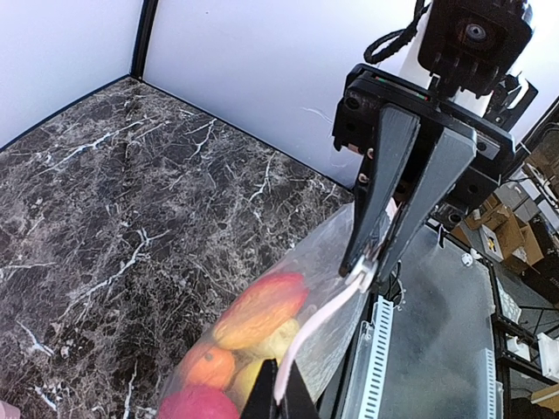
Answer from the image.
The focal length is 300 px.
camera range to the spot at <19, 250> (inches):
13.3
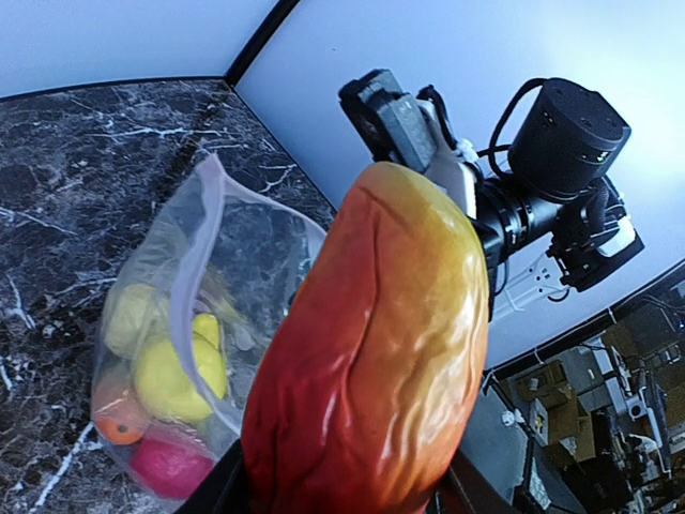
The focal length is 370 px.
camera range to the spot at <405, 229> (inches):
3.0
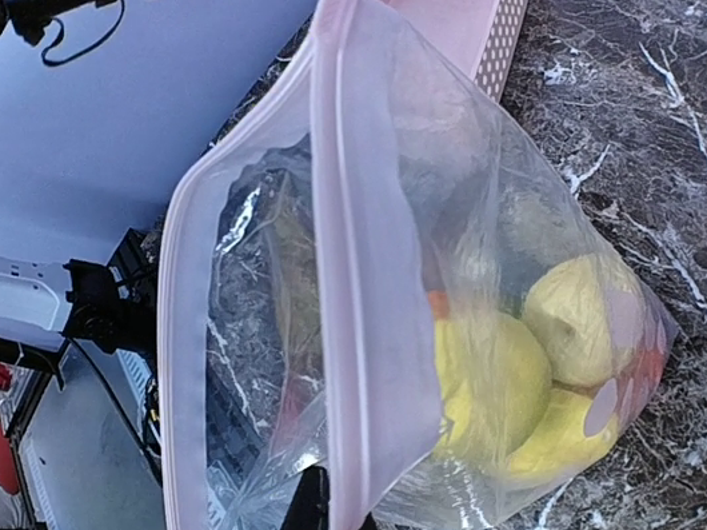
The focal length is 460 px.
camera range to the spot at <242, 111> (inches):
24.4
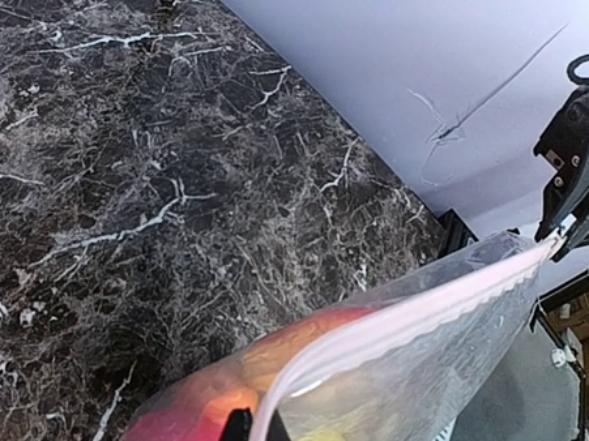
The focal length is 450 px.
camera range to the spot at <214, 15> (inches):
28.1
